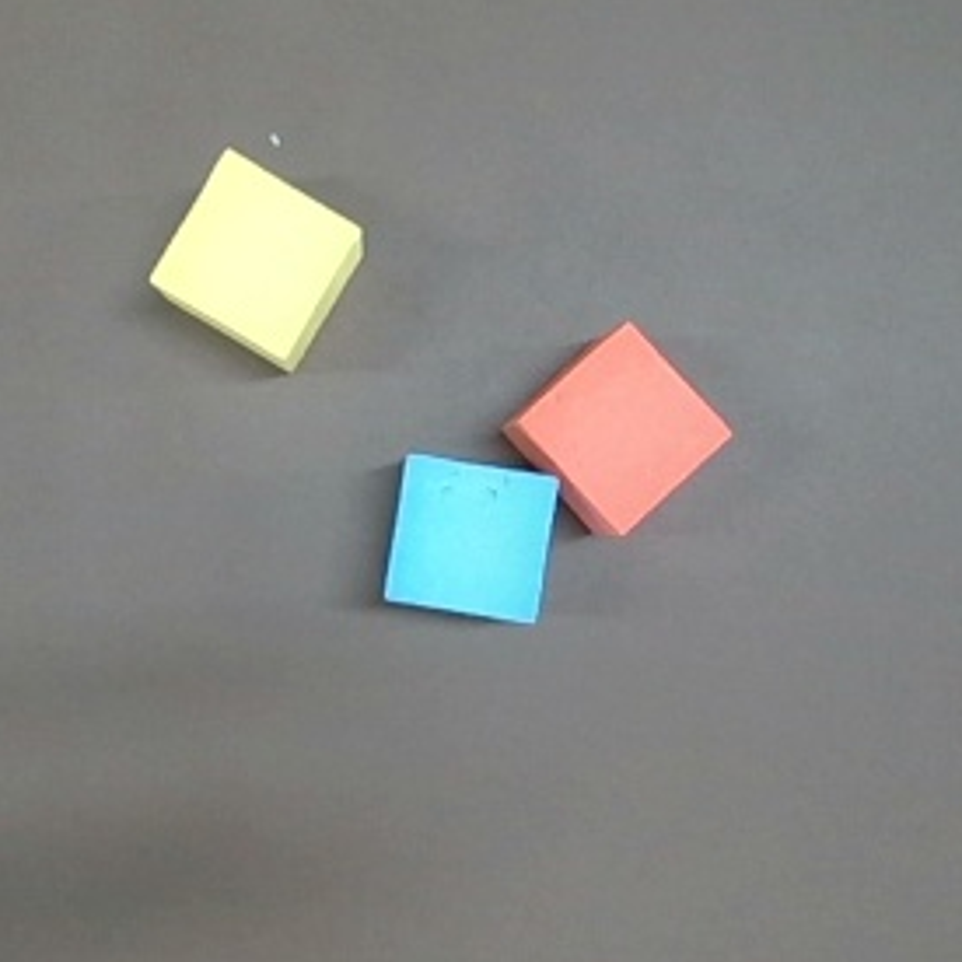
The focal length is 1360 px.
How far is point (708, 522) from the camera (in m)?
0.588
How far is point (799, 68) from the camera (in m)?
0.575
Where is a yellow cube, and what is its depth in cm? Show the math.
Location: (257, 264)
Opposite edges: (188, 218), (332, 304)
Apparent size = sqrt((332 - 188)^2 + (304 - 218)^2) = 168 px
Actual size: about 6.5 cm
Depth = focal length * actual size / apparent size = 1360 * 6.5 / 168 = 52.6 cm
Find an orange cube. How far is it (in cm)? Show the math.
Location: (624, 432)
Opposite edges: (564, 375), (674, 492)
Apparent size = sqrt((674 - 564)^2 + (492 - 375)^2) = 161 px
Actual size: about 6.3 cm
Depth = focal length * actual size / apparent size = 1360 * 6.3 / 161 = 53.2 cm
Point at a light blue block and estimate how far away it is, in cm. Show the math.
Location: (467, 554)
Opposite edges: (397, 527), (546, 551)
Apparent size = sqrt((546 - 397)^2 + (551 - 527)^2) = 151 px
Actual size: about 5.9 cm
Depth = focal length * actual size / apparent size = 1360 * 5.9 / 151 = 53.1 cm
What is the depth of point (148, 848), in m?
0.601
